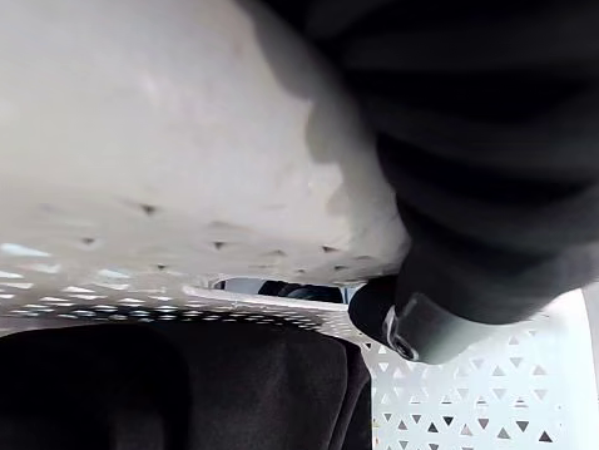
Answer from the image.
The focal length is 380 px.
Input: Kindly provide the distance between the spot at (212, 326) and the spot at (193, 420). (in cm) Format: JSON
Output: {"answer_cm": 2.9}
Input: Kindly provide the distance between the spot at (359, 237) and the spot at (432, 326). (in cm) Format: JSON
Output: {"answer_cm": 3.0}
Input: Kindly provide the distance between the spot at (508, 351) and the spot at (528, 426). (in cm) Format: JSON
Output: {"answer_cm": 3.1}
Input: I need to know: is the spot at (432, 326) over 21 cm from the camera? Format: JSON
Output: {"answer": false}
